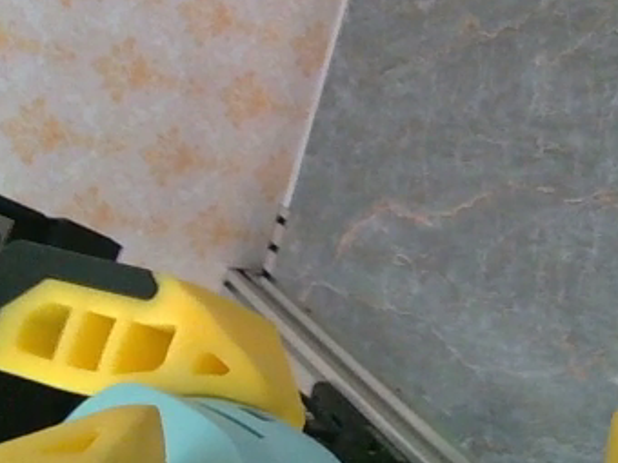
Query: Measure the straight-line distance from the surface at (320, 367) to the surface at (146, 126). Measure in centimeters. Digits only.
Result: 28.4
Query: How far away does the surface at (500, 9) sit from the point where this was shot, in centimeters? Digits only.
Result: 47.8
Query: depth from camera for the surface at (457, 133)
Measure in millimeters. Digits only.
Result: 505
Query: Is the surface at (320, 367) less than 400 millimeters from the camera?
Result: nope
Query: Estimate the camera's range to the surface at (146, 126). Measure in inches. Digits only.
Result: 27.2
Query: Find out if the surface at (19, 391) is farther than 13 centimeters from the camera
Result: yep
